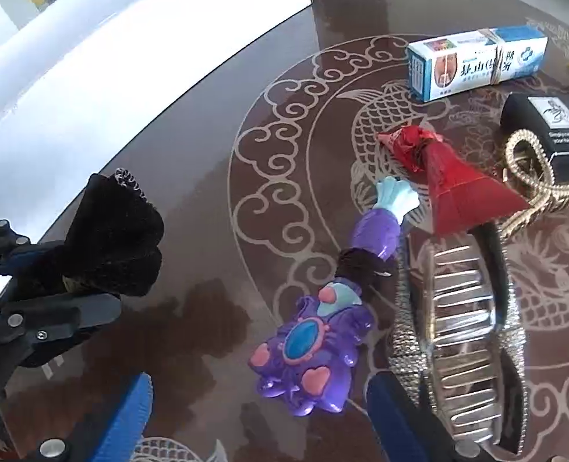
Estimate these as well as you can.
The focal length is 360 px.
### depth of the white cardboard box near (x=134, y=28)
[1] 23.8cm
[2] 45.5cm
1

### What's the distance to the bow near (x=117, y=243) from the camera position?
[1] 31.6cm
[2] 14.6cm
2

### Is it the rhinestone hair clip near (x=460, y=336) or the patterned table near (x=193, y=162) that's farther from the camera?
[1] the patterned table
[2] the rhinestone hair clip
1

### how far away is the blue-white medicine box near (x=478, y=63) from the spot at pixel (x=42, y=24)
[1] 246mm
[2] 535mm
2

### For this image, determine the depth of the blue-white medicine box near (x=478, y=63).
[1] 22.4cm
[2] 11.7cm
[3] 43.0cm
1

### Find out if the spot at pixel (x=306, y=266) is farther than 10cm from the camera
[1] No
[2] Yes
2

